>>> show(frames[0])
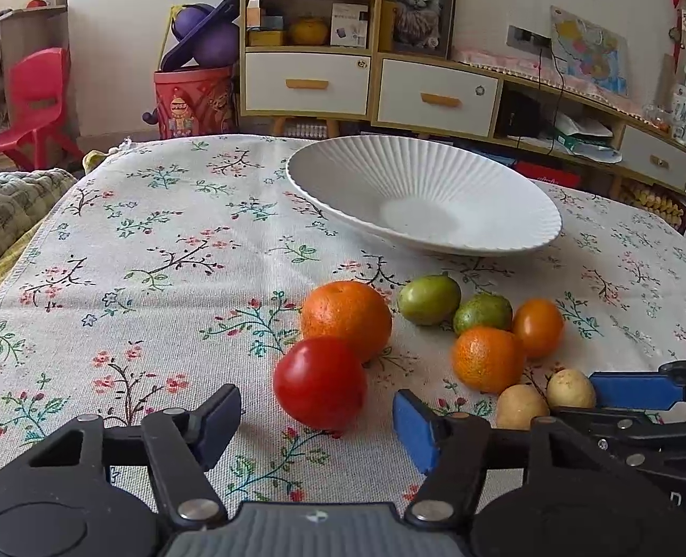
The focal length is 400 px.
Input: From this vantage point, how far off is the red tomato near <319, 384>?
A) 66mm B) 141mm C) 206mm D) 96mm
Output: B
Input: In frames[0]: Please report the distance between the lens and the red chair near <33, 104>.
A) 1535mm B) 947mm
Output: B
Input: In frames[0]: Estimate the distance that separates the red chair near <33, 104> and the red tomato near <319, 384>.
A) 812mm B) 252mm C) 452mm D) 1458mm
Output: D
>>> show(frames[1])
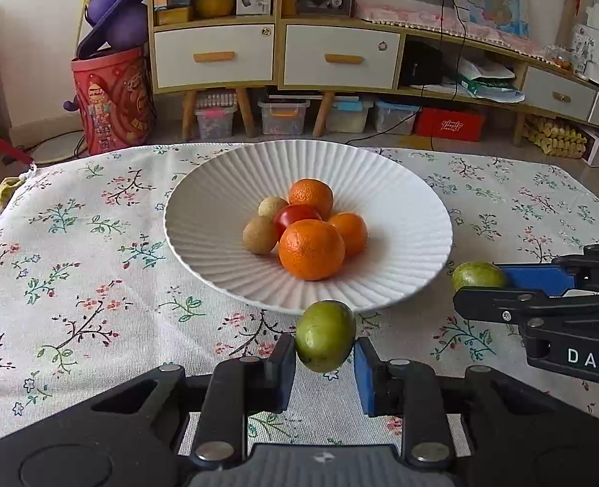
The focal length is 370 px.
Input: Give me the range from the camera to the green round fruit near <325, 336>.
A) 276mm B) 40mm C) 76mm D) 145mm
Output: D
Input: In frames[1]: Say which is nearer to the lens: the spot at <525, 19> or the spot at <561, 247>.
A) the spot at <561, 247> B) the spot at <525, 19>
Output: A
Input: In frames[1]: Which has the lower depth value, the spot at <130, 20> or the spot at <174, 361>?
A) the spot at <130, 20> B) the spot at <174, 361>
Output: B
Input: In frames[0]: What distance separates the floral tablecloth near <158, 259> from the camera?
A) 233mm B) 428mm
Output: A
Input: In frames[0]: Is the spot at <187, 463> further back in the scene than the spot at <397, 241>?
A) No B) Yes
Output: A
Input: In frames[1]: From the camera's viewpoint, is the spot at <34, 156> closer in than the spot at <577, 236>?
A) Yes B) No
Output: B
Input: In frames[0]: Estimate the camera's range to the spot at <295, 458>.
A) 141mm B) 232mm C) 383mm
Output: A
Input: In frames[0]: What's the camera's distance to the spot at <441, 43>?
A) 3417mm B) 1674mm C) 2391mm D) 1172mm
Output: D
